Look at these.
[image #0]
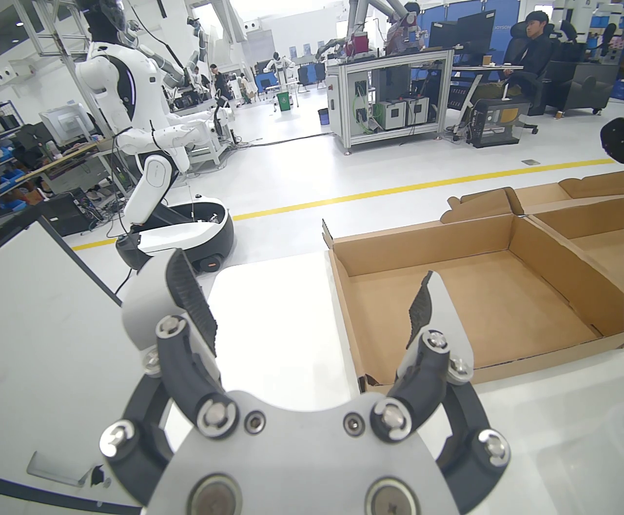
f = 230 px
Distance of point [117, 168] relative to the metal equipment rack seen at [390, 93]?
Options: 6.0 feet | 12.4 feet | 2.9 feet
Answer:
12.4 feet
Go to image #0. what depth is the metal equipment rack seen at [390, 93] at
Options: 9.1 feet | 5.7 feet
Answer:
9.1 feet
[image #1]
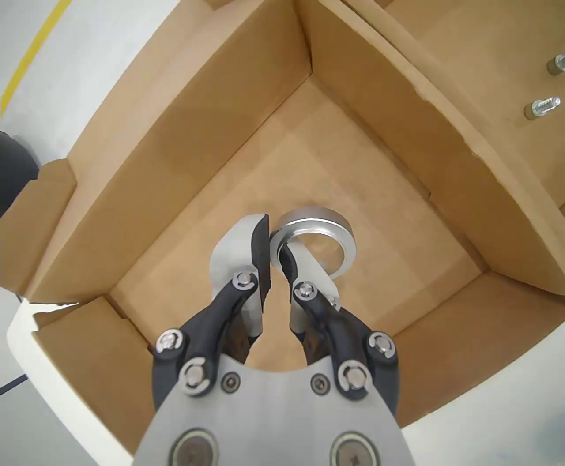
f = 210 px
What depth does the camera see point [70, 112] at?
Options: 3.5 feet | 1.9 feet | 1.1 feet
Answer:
1.1 feet
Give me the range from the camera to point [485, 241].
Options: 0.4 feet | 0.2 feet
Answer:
0.4 feet
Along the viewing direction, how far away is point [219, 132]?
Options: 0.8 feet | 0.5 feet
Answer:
0.5 feet
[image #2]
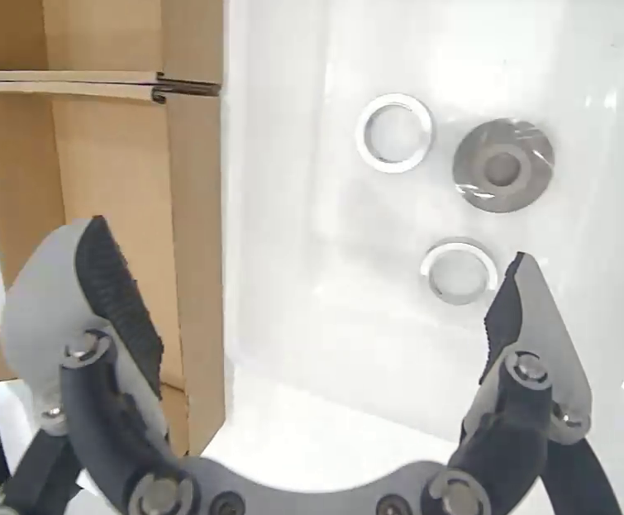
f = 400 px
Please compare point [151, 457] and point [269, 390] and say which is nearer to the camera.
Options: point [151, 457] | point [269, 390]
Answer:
point [151, 457]
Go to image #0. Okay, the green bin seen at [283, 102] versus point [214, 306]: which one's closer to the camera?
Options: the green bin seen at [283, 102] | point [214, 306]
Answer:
point [214, 306]
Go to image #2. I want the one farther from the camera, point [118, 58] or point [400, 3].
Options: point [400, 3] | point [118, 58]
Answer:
point [118, 58]
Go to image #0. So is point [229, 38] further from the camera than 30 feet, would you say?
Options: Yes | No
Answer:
No
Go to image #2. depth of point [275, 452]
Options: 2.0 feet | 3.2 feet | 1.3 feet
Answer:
1.3 feet
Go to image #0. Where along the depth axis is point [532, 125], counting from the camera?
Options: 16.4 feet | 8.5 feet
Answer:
8.5 feet
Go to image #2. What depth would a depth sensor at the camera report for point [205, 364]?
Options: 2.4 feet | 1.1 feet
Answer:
1.1 feet
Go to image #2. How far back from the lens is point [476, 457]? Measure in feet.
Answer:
0.2 feet.
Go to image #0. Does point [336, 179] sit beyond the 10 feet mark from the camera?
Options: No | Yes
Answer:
No
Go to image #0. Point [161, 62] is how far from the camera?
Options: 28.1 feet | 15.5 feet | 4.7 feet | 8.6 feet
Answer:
8.6 feet
